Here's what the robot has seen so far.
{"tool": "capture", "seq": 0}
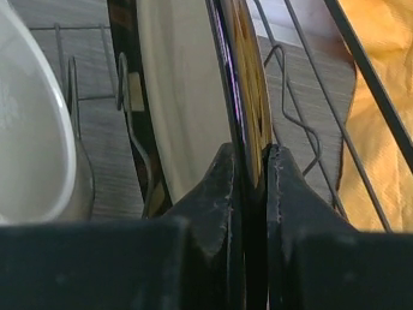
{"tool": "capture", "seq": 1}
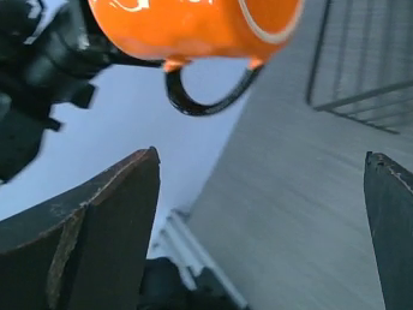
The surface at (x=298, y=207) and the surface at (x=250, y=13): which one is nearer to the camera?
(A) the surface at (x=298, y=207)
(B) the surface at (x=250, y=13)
(B)
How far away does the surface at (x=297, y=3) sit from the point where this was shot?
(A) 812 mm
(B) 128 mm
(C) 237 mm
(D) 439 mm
(C)
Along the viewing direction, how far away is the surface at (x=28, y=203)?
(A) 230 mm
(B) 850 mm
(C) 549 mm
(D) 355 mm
(B)
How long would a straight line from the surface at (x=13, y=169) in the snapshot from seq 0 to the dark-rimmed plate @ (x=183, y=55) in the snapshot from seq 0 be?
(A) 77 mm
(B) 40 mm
(A)
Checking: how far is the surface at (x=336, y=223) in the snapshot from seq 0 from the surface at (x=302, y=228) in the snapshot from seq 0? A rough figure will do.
8 mm
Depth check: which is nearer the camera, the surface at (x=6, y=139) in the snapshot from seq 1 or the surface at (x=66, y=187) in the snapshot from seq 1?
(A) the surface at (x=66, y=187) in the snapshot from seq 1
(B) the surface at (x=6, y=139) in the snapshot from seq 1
(B)
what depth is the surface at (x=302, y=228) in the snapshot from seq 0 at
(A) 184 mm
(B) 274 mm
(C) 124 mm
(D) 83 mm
(D)
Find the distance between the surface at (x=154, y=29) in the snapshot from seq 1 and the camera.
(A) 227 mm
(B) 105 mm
(A)
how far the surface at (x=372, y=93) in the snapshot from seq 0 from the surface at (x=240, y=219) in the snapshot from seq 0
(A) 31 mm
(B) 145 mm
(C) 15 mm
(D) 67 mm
(B)
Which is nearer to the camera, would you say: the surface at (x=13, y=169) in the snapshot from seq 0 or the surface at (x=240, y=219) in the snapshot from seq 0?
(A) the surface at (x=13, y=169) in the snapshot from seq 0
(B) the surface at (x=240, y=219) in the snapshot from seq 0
(B)
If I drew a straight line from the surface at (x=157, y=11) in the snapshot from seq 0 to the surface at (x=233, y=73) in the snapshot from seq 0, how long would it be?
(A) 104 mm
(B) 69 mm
(A)
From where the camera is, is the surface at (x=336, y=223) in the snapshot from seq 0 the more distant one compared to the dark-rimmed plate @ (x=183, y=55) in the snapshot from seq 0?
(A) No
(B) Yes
(A)
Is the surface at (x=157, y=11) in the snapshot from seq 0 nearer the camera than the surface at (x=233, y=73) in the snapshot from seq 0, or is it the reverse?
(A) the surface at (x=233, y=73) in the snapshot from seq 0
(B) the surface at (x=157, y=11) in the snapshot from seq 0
(A)
